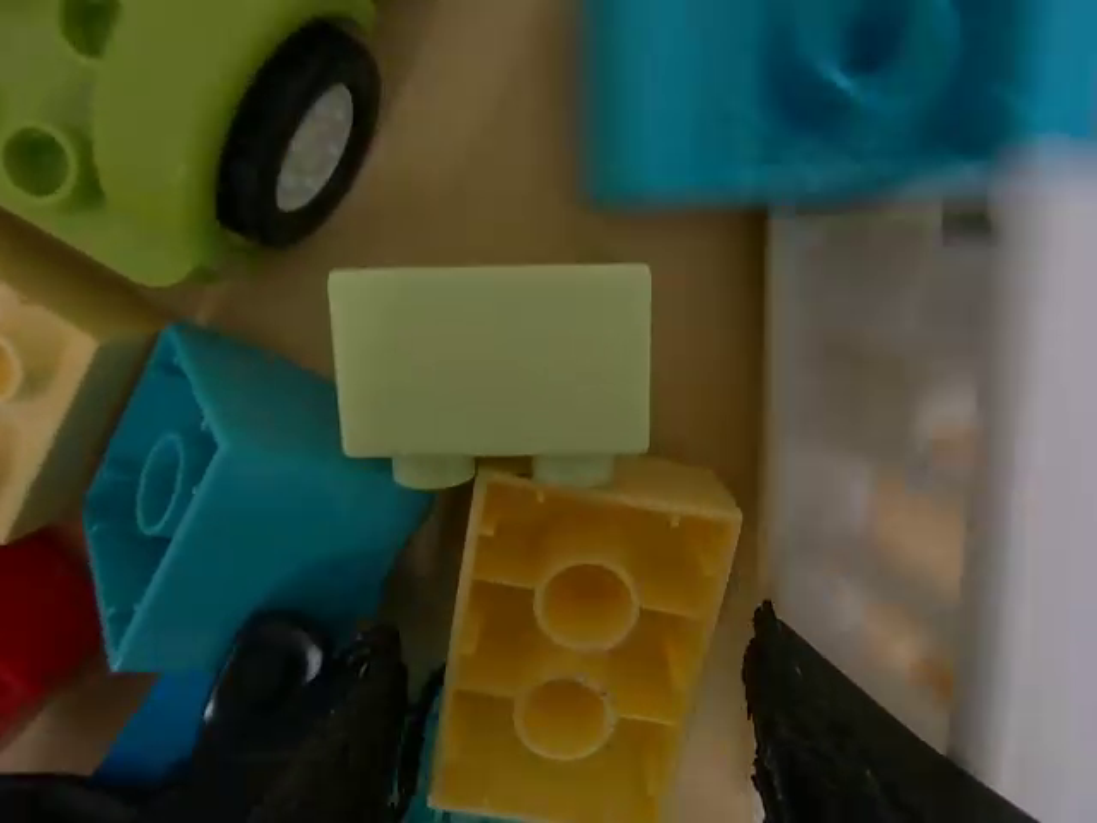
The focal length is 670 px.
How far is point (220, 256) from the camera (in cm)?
8.4
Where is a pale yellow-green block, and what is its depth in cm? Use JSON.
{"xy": [491, 362], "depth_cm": 6.8}
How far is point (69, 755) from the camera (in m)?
0.119
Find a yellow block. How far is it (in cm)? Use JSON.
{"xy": [575, 643], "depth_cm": 8.2}
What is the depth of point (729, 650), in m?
0.111
